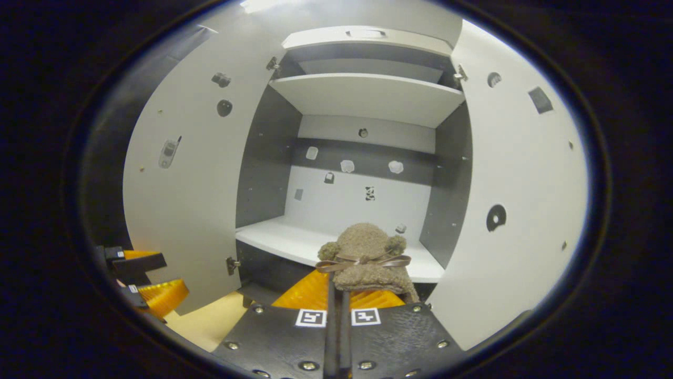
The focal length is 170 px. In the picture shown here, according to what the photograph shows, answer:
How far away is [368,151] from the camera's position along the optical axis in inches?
21.23

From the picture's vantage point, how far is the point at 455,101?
0.279 meters

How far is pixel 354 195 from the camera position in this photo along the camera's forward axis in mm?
558

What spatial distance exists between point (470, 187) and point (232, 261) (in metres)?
0.559

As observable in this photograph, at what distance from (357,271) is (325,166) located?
507 mm

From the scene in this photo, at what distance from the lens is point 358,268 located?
0.101m

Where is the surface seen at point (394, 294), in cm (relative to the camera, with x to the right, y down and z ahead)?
(3.7, 7.4, 8.6)

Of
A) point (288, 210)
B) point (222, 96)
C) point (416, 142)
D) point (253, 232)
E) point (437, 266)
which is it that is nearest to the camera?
point (222, 96)

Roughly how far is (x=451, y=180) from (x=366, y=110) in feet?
1.145

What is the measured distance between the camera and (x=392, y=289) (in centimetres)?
9.0

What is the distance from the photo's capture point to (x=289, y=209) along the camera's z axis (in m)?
0.612

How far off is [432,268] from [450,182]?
9.26 inches

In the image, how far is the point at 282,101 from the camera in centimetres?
42.0

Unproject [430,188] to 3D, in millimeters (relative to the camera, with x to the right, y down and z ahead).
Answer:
(308, -18, 498)

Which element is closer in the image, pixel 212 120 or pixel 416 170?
pixel 212 120

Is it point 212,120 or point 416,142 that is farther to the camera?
point 416,142

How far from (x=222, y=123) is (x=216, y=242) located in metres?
0.275

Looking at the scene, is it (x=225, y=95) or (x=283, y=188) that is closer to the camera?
(x=225, y=95)

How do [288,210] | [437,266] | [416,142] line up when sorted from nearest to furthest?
1. [437,266]
2. [416,142]
3. [288,210]

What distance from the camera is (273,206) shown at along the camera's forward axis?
53.1 centimetres

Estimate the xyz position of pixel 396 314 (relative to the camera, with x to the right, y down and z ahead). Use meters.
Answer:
(0.029, 0.066, 0.058)

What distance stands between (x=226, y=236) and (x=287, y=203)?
315 mm

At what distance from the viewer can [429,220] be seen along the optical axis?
1.493 ft
